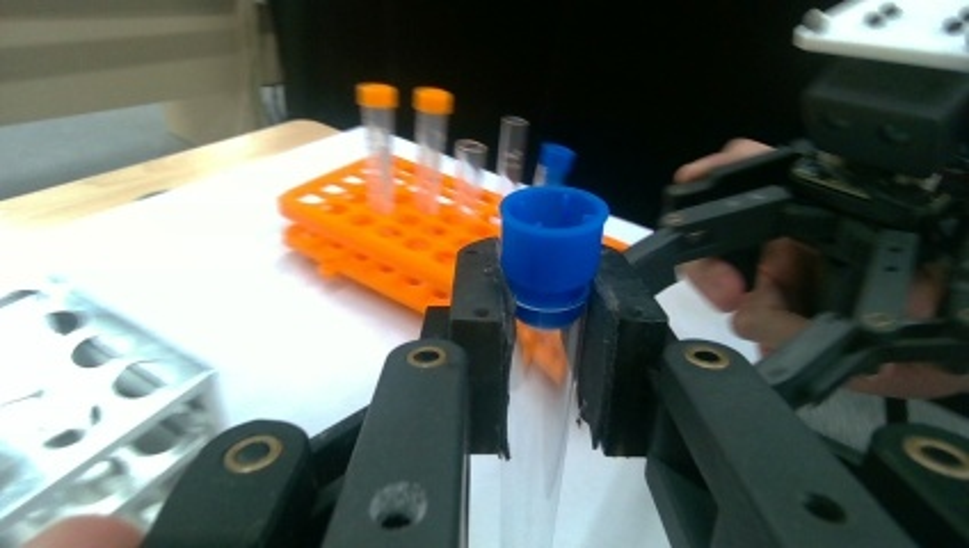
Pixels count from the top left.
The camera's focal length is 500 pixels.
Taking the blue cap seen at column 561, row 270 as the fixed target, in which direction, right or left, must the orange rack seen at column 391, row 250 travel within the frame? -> Right.
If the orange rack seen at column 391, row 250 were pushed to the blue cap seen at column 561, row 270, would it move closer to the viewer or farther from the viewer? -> Closer.
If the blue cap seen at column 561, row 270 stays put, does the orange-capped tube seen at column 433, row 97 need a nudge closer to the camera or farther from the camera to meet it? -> Closer.
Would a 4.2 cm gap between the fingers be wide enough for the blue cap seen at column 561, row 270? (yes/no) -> Yes.
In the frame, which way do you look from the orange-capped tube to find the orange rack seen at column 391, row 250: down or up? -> Down.
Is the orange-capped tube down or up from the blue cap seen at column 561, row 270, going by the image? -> Up.
